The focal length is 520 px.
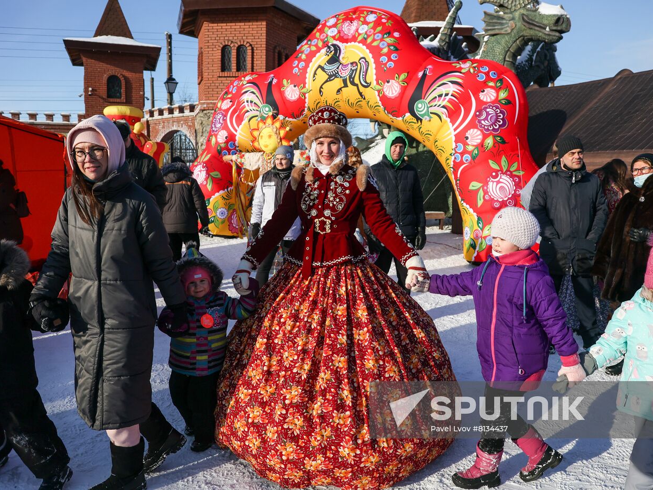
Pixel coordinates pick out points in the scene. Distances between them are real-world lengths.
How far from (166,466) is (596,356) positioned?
209 centimetres

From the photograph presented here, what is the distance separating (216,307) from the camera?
261 centimetres

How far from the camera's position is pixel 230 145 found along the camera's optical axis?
9.36 meters

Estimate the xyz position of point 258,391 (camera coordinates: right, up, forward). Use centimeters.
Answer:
(-31, -66, 234)

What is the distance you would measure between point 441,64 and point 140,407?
255 inches

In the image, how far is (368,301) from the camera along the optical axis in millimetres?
2495

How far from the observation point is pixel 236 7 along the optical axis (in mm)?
19399

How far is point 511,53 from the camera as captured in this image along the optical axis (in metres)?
9.19

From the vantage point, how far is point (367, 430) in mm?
2236

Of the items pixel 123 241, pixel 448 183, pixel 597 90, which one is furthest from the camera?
pixel 448 183

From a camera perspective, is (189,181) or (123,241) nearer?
(123,241)

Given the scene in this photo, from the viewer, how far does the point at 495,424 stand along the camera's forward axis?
7.78 feet

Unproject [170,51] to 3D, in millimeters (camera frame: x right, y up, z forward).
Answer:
(-8776, 10952, 29422)

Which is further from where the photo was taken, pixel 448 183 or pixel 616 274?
pixel 448 183

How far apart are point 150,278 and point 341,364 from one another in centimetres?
93

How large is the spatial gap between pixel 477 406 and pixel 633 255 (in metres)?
1.68

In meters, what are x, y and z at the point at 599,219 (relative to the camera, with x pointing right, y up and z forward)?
(2.20, 0.20, 4.08)

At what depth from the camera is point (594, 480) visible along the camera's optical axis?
242cm

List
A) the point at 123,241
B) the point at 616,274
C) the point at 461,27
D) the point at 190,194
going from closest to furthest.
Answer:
the point at 123,241, the point at 616,274, the point at 190,194, the point at 461,27

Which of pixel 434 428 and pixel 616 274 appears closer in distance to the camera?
pixel 434 428

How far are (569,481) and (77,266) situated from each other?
96.2 inches

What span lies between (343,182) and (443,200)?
9.91 meters

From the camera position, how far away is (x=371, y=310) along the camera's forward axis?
8.09ft
